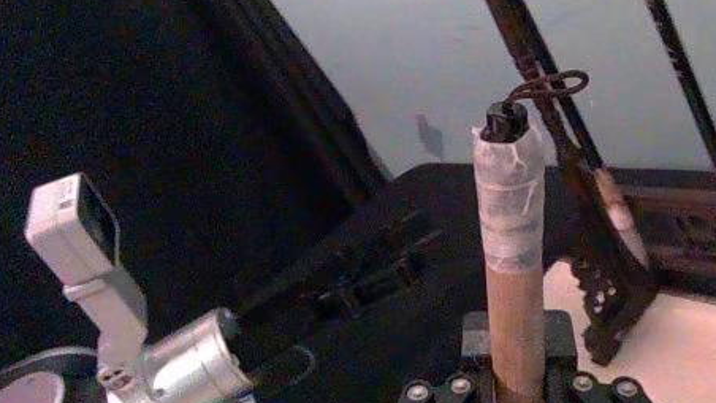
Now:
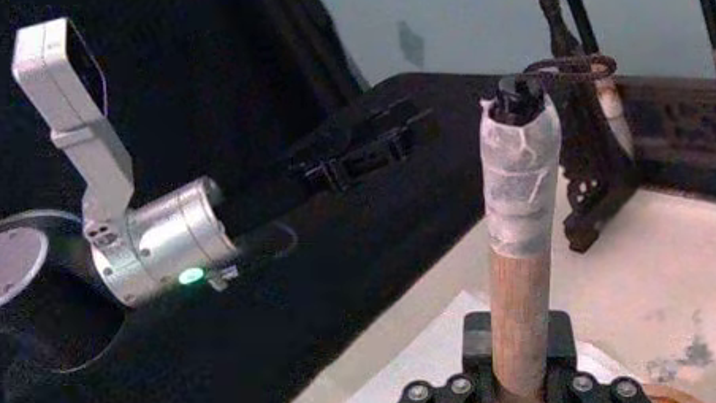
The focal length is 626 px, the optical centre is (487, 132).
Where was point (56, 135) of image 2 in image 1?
[68, 289]
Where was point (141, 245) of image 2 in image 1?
[155, 384]
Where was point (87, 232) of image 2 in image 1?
[102, 377]
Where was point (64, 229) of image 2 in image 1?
[80, 372]
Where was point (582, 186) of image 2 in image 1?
[599, 296]
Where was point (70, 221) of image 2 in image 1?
[88, 358]
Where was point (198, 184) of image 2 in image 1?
[212, 316]
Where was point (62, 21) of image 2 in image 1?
[75, 177]
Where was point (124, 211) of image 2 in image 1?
[138, 351]
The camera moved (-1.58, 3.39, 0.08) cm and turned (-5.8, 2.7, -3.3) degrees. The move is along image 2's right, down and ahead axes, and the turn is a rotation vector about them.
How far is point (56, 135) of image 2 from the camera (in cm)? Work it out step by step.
In image 1: (68, 289)
Lens distortion: small
Corrected for the turn = (68, 289) rotated by (5.8, -2.7, 3.3) degrees = (25, 202)
Parallax in y = 202 - 135 = 67 px
Pixels from centre = 202 - 132 = 70 px
Depth = (focal length * move down - pixels from centre * move ahead) / parallax = (626 * 3.39 - 70 * 0.08) / 67 = (2122.14 - 5.6) / 67 = 2116.54 / 67 = 31.6 cm
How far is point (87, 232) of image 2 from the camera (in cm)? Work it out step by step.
In image 1: (102, 377)
Lens distortion: small
Corrected for the turn = (102, 377) rotated by (5.8, -2.7, 3.3) degrees = (62, 290)
Parallax in y = 290 - 232 = 58 px
Pixels from centre = 290 - 132 = 158 px
Depth = (focal length * move down - pixels from centre * move ahead) / parallax = (626 * 3.39 - 158 * 0.08) / 58 = (2122.14 - 12.64) / 58 = 2109.5 / 58 = 36.4 cm
